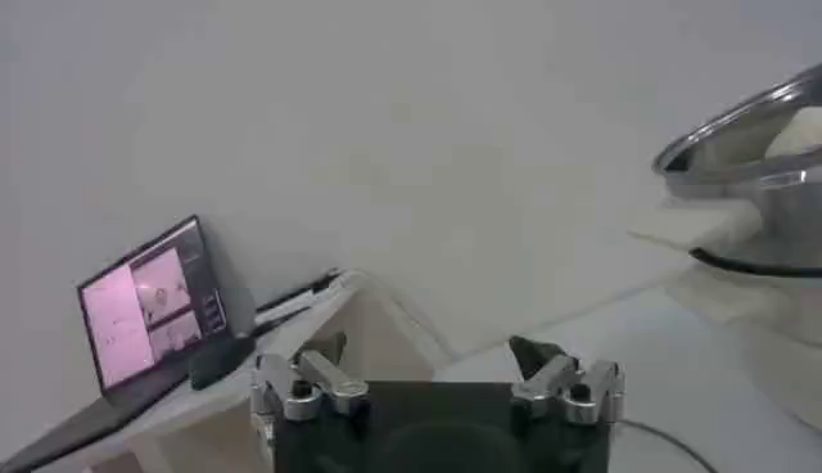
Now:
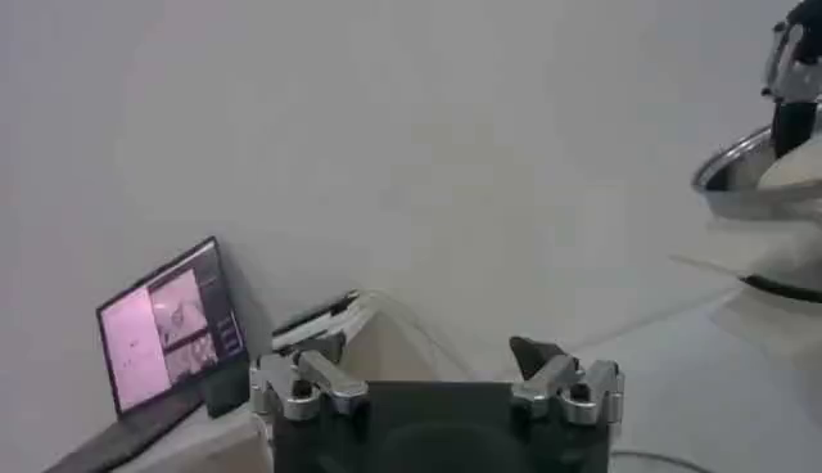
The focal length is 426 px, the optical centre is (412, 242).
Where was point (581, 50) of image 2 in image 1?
[559, 32]
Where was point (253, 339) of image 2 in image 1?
[236, 316]
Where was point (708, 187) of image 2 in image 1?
[668, 168]
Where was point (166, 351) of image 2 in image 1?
[149, 328]
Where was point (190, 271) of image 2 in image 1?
[173, 250]
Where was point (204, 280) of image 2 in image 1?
[187, 258]
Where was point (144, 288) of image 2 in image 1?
[126, 266]
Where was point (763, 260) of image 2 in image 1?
[705, 236]
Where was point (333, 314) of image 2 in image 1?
[314, 291]
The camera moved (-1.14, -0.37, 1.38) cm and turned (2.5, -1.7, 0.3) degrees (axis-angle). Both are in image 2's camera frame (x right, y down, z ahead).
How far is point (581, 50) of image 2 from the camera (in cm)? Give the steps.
Match in image 1: (559, 32)
Lens distortion: small
Corrected for the turn = (559, 32) rotated by (-2.5, 1.7, -0.3) degrees = (569, 52)
Disparity in x = 569 − 581 = -12 px
Pixels from centre = 569 − 412 = 157 px
Depth = (focal length × move right − pixels from centre × move ahead) ÷ disparity = (426 × (-1.14) − 157 × 1.38) ÷ (-12) = (-485.64 − 216.66) ÷ (-12) = -702.3 ÷ (-12) = 58.5 cm
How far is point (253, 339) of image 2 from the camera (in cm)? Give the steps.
Match in image 1: (236, 316)
Lens distortion: small
Corrected for the turn = (236, 316) rotated by (-2.5, 1.7, -0.3) degrees = (250, 335)
Disparity in y = 335 − 339 = -4 px, too small to triangulate
Depth ≈ 82.1 cm
